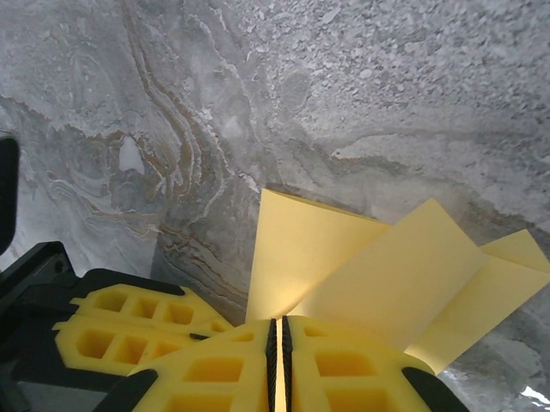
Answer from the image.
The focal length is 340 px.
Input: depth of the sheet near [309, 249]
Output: 4.3 in
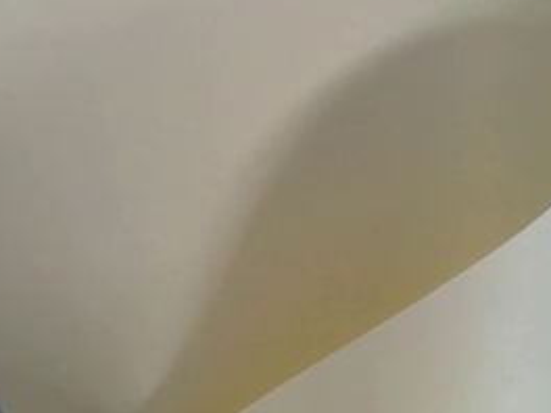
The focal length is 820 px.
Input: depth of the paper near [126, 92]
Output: 4.1 in
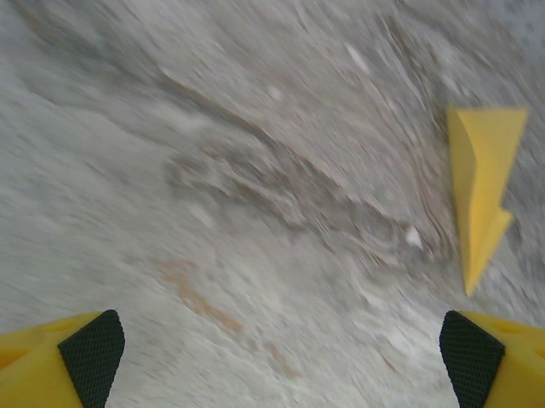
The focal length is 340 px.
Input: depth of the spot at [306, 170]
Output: 10.3 in
